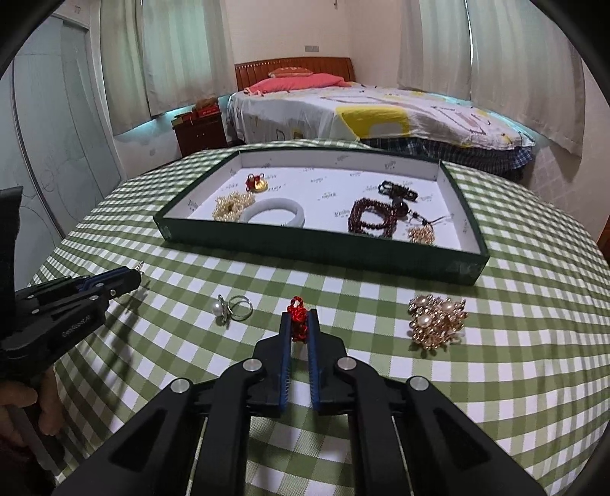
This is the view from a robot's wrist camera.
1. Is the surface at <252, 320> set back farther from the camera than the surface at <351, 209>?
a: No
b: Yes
a
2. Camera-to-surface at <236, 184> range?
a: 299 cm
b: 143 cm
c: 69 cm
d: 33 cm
d
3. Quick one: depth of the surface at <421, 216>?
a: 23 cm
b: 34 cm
a
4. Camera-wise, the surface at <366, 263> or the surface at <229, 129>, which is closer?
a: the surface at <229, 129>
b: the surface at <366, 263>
b
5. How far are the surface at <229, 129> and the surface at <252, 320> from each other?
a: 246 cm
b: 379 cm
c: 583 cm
a
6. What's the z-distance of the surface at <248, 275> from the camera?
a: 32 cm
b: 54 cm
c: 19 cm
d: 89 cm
c
